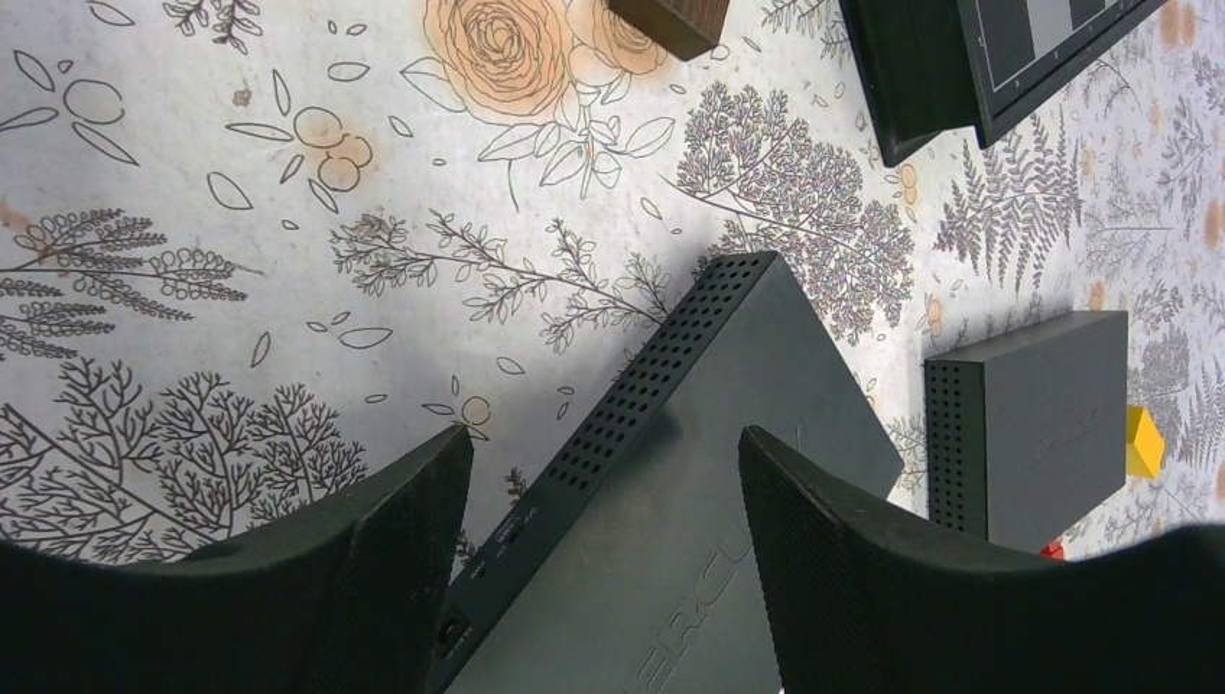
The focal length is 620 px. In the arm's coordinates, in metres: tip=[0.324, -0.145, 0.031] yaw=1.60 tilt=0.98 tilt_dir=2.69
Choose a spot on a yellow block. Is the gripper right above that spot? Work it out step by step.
Yellow block: at (1146, 444)
Where the gripper would land: (560, 420)
Gap right in the image ≈ 0.382 m
Gap up in the image ≈ -0.044 m
Image right, in the arm's axes = (cos(yaw), sin(yaw)) = (cos(1.60), sin(1.60)) = (-0.029, 1.000)
Image up, in the arm's axes = (-sin(yaw), cos(yaw)) = (-1.000, -0.029)
Move = gap right * image right + gap up * image up = 0.382 * (-0.029, 1.000) + (-0.044) * (-1.000, -0.029) = (0.033, 0.383) m
New position = tip + move = (0.324, -0.145) + (0.033, 0.383) = (0.357, 0.238) m
Length of the move = sqrt(0.033^2 + 0.383^2) = 0.384 m
Lined up (within 0.02 m)? 0.384 >= 0.02, so no
